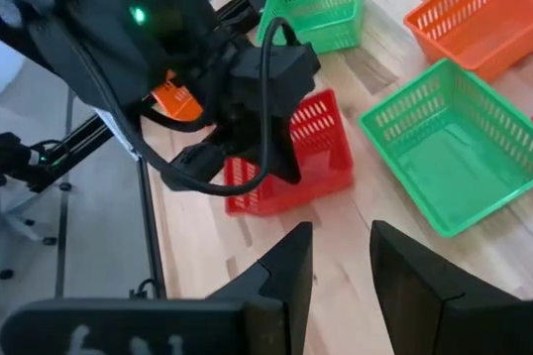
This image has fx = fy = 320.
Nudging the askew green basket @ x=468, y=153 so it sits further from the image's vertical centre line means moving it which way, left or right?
right
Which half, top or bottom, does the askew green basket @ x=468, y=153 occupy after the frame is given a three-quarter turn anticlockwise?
bottom
